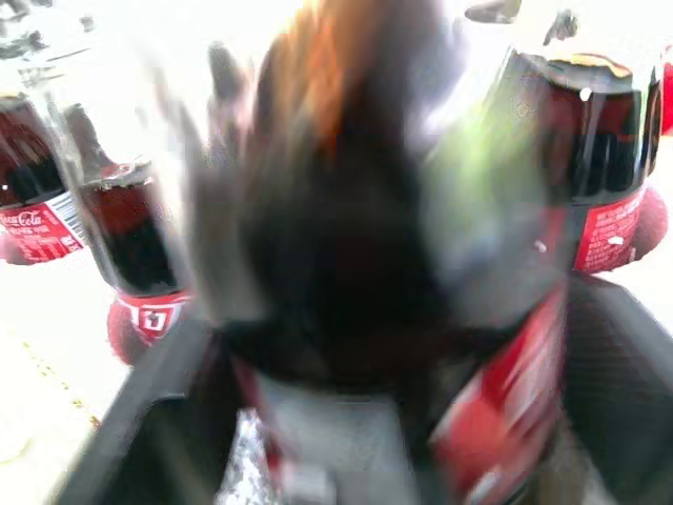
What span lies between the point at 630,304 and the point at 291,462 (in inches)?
2.35

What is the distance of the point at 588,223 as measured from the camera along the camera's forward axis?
102mm

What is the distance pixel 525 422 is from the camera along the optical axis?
6.7 cm

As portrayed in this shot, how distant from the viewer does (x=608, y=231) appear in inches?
4.10

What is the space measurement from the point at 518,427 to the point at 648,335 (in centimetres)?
2.4

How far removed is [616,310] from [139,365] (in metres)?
0.07

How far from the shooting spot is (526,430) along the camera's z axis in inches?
2.65

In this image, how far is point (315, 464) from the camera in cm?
6.3

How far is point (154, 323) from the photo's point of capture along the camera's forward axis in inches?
4.44

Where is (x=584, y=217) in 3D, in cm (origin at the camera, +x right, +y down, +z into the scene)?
(6.2, -0.9, 10.1)

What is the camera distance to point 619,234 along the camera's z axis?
0.345 feet

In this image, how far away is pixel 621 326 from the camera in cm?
6.3

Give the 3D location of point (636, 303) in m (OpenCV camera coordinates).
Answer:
(0.049, 0.008, 0.066)

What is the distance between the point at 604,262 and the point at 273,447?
0.09 m

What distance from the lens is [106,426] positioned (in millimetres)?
57

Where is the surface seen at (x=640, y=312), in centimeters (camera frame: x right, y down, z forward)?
(4.8, 0.9, 6.4)
